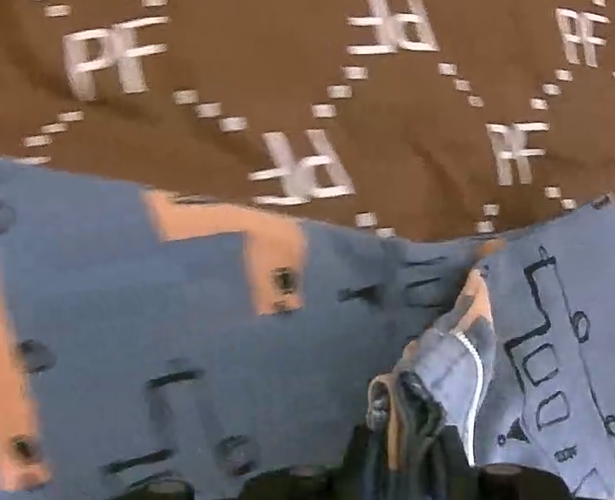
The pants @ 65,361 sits 17.0 centimeters from the camera.
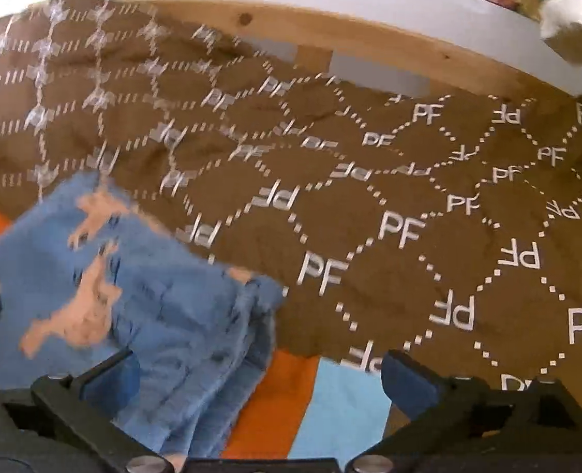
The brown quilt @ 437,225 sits 28.0 centimeters from the camera.
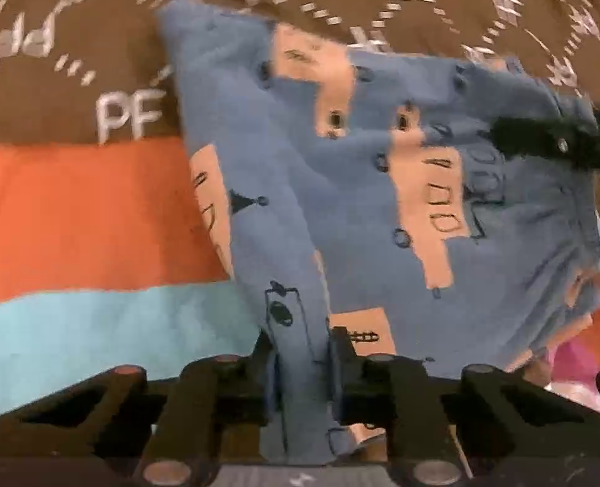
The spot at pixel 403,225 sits 19.6 centimeters from the camera.
